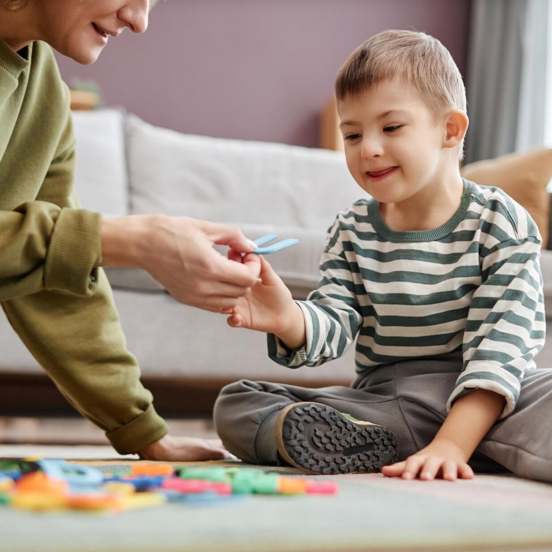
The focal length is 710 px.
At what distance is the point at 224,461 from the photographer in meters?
1.03

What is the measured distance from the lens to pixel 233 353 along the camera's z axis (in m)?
1.71

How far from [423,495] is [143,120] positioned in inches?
124

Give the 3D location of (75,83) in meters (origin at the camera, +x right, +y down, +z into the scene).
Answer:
(-0.90, -0.86, 3.16)

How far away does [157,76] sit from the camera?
3.50 meters

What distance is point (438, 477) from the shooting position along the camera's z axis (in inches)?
30.6

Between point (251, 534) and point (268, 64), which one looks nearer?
point (251, 534)

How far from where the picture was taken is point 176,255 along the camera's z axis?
0.72 meters

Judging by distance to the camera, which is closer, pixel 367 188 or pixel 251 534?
pixel 251 534

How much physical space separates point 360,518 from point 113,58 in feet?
10.9

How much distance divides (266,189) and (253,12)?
1559 millimetres

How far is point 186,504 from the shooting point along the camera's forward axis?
508 mm

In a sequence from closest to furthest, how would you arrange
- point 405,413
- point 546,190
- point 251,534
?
1. point 251,534
2. point 405,413
3. point 546,190

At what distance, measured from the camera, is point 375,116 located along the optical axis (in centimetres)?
98

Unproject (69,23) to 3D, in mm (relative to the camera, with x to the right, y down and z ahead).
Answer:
(-263, -321, 897)

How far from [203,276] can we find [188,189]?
1.70m

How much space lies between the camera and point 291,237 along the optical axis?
1.75 m

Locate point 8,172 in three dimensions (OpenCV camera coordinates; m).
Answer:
(-0.39, -0.15, 1.04)

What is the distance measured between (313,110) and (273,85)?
0.78ft

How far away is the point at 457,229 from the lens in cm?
104

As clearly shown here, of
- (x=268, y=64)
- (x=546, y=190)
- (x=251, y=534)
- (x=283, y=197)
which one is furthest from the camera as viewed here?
(x=268, y=64)

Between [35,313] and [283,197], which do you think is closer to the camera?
[35,313]

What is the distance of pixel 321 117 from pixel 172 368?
224 cm
